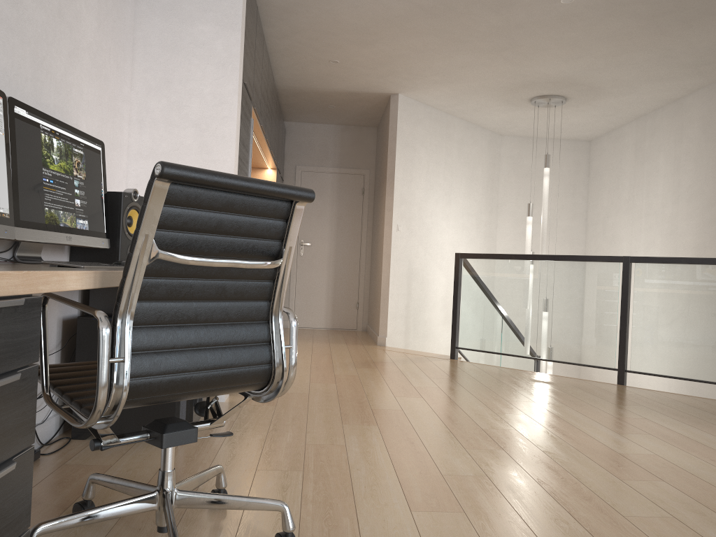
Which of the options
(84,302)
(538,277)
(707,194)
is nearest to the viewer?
(84,302)

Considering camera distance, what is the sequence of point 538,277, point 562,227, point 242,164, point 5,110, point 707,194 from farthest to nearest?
point 562,227 > point 707,194 > point 538,277 > point 242,164 > point 5,110

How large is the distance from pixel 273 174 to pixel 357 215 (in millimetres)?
1633

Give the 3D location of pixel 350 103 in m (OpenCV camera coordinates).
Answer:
(-0.08, -1.89, 7.11)

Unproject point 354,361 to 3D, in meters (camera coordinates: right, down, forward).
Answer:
(-0.03, 0.81, 5.35)

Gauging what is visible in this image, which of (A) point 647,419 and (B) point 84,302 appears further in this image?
(A) point 647,419

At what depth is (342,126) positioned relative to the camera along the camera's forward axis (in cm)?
817

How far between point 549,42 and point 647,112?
98.4 inches

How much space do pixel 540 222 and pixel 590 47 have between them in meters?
3.53

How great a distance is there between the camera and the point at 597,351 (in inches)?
195

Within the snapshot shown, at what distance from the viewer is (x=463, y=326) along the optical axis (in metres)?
5.79

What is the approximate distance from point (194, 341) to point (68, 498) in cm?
90

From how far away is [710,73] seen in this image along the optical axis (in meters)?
5.54

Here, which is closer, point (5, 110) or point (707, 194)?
point (5, 110)

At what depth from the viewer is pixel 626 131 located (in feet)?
24.3

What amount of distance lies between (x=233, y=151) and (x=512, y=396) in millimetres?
2390

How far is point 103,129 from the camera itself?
10.2 ft

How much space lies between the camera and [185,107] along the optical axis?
353 centimetres

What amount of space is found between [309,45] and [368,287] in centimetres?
364

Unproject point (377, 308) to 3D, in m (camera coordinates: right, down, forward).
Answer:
(0.22, 0.45, 7.01)

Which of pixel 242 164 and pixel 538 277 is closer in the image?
pixel 242 164

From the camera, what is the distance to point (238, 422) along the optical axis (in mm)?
3079

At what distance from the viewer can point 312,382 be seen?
427 centimetres
